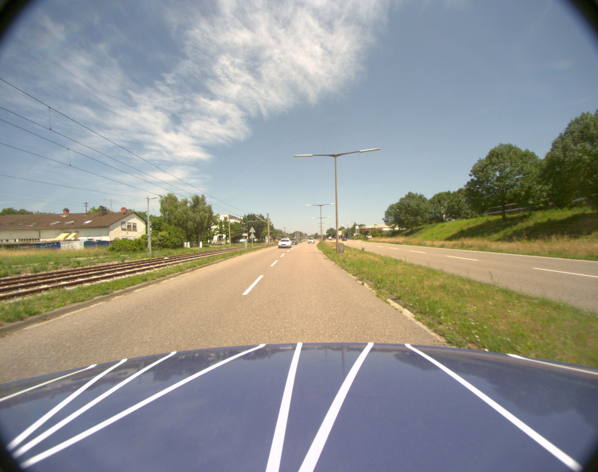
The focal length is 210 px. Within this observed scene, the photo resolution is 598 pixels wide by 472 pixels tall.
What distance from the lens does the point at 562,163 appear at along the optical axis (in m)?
18.3

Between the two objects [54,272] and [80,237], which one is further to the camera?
[80,237]

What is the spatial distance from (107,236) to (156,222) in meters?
41.0

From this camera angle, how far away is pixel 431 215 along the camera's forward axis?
59.5 metres

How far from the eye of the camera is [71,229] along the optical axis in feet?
109

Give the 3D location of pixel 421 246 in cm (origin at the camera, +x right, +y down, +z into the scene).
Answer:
(1518, 97, 2626)

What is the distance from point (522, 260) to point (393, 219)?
53.5m

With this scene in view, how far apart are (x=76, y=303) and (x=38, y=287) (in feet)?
15.8

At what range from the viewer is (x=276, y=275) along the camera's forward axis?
369 inches

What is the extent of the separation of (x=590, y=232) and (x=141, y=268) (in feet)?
112

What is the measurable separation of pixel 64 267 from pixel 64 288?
7.92m

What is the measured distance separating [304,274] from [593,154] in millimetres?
25147

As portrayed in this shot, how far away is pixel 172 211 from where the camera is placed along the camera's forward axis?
1831 inches

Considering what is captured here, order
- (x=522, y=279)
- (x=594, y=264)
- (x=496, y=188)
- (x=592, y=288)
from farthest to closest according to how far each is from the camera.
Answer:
(x=496, y=188) → (x=594, y=264) → (x=522, y=279) → (x=592, y=288)

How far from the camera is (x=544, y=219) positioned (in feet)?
76.1

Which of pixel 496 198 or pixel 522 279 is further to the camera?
pixel 496 198

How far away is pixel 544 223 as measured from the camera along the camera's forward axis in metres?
22.4

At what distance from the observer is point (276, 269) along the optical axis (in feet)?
37.3

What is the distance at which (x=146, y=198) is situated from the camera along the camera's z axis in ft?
97.3

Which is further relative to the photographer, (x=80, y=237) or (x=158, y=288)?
(x=80, y=237)

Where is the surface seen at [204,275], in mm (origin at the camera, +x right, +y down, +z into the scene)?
(-4487, 1738, 9798)

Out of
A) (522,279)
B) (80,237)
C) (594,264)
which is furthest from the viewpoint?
(80,237)

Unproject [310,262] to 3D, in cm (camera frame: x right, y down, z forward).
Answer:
(68, 162, 1396)
